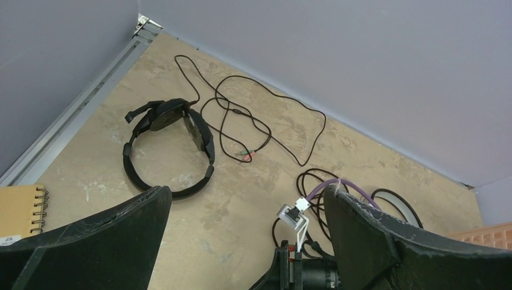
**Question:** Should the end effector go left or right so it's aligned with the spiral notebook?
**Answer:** Left

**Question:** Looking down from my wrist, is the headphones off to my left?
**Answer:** Yep

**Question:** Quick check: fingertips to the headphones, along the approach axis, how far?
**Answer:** 28.5 cm

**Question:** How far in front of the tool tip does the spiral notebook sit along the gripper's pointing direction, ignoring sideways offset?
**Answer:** 11.6 cm

